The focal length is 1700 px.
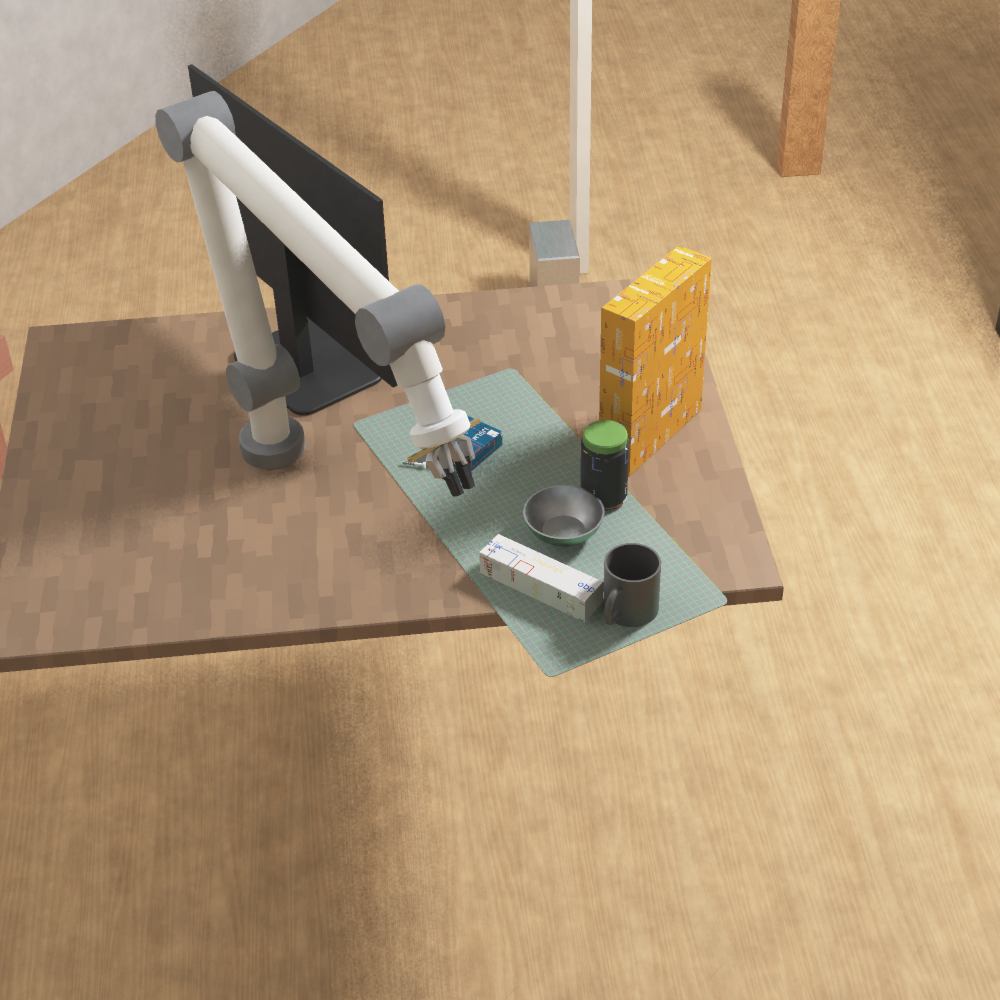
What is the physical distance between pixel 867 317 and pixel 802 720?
4.470 feet

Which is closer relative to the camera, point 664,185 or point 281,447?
point 281,447

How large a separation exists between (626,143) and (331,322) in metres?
2.498

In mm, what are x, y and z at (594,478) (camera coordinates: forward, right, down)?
(2455, 136, -31)

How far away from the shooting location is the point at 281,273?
263.1 cm

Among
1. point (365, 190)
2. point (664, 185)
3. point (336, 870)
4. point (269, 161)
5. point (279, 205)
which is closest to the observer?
point (279, 205)

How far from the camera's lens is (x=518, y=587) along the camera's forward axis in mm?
2370

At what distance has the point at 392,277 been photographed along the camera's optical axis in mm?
4430

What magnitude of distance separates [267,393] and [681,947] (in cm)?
118.6

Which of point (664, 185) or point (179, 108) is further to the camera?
point (664, 185)

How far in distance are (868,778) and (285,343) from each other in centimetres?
134.6

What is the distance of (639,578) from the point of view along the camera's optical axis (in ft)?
7.730

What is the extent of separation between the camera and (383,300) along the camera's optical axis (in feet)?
6.747

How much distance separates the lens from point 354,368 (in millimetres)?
2759

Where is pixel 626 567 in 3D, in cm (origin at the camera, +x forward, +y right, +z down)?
(234.5, 17.4, 9.3)

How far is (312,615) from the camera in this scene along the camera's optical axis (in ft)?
7.713

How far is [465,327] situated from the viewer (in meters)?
2.855

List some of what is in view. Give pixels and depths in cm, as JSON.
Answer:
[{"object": "bowl", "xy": [563, 515], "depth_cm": 248.6}]
